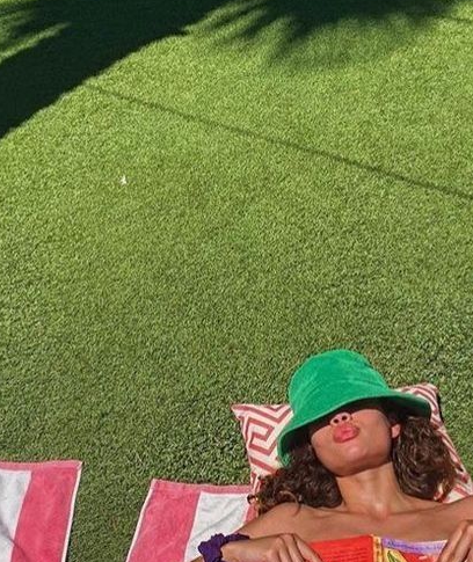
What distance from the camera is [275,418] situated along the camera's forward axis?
4311mm

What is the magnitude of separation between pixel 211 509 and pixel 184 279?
148cm

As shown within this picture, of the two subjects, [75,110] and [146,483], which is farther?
[75,110]

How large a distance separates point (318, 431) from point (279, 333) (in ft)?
4.96

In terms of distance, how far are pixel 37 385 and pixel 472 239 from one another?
2.22 meters

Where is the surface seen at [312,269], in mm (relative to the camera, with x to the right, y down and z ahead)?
(374, -57, 5273)

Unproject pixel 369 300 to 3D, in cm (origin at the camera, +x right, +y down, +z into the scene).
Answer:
(62, 9, 502)

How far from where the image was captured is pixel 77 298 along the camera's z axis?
533 centimetres

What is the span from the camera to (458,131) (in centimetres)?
613

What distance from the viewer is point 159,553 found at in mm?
4017

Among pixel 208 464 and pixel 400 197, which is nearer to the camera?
pixel 208 464

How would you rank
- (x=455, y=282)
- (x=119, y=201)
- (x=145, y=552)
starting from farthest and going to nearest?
(x=119, y=201)
(x=455, y=282)
(x=145, y=552)

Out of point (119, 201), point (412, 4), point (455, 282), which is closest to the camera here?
point (455, 282)

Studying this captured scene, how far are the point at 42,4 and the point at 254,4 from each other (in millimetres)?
1667

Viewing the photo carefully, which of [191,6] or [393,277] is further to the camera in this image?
[191,6]

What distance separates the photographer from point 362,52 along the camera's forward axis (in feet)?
23.0

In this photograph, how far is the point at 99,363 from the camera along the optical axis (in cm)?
493

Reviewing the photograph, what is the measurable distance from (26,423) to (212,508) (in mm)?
998

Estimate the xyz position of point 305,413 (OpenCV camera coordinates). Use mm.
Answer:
(222, 426, 3450)

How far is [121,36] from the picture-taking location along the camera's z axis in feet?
25.1

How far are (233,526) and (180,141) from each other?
2932 millimetres

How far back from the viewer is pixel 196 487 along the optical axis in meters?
4.27

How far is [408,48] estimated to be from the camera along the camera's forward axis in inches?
276
